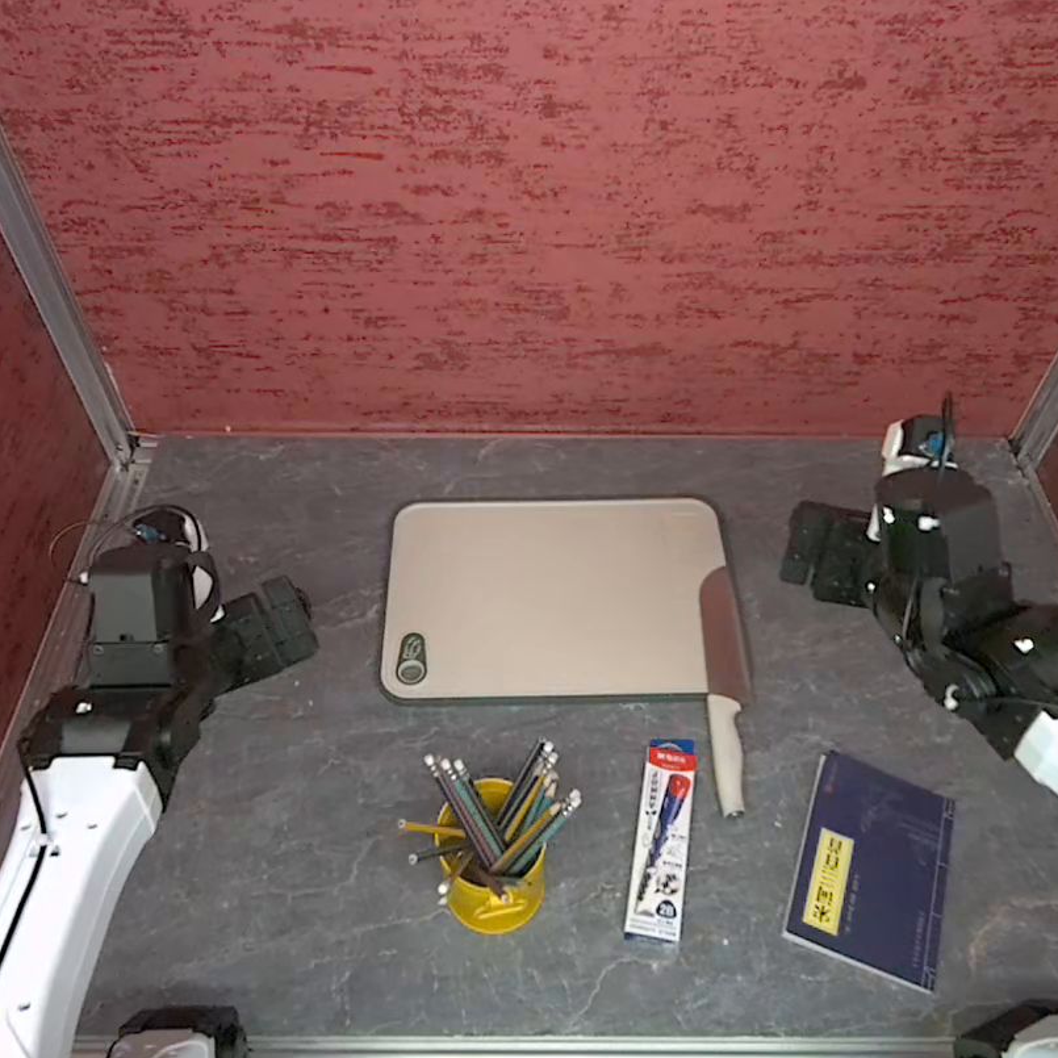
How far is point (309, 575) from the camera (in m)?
1.100
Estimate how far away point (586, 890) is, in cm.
87.3
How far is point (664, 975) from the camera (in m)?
0.829
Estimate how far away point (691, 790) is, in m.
0.918
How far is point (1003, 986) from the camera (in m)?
0.827
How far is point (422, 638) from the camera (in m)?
1.029
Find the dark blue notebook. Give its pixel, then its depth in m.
(869, 886), 0.870 m
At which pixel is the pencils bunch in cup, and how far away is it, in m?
(493, 853), 0.816 m
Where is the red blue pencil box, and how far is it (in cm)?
(665, 805), 90.6 cm
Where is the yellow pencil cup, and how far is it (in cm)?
(476, 902), 78.3 cm
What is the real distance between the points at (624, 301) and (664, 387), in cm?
14.5
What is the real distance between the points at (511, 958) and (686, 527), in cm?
53.0
